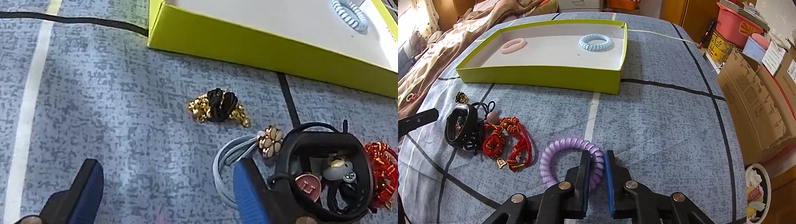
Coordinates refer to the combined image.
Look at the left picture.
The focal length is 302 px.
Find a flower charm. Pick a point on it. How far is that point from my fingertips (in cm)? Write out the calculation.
Where the fingertips would meet: pixel (166, 165), depth: about 13.1 cm
Flower charm: pixel (270, 140), depth: about 15.3 cm
Forward = object depth - fingertip depth = 15.3 - 13.1 = 2.2 cm
Right of the fingertips: about 5.6 cm
Down from the fingertips: about -0.6 cm
Total distance = sqrt(forward^2 + right^2 + down^2) = sqrt(2.2^2 + 5.6^2 + (-0.6)^2) = 6.0 cm
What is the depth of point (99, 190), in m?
0.11
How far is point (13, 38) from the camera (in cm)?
15.2
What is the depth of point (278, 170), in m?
0.14
